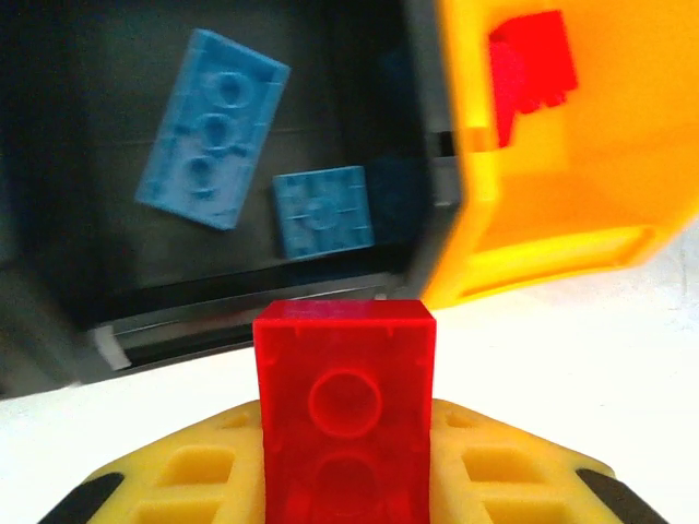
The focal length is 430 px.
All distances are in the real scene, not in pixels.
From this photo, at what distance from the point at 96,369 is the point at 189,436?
3.06 inches

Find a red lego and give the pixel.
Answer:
(343,409)

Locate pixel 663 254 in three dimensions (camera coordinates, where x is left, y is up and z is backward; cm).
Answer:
(-18.6, 0.5, -24.6)

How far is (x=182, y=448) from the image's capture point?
0.228 ft

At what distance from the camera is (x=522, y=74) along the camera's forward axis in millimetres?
177

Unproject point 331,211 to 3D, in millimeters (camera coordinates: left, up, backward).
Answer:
(5, 21, -169)

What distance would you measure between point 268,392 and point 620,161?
19.9 centimetres

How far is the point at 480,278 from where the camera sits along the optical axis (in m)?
0.166

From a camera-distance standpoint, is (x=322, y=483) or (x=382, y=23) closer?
(x=322, y=483)

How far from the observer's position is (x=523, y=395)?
22.3 cm

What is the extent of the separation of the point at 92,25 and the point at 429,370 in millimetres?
179

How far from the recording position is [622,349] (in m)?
0.240

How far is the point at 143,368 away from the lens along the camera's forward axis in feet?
0.460

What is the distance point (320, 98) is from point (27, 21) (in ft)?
0.338

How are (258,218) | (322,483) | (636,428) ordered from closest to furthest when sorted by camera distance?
(322,483) < (258,218) < (636,428)

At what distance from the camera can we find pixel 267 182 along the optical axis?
0.181 m

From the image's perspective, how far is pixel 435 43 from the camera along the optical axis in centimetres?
11.7

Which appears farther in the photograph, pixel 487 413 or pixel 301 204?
pixel 487 413
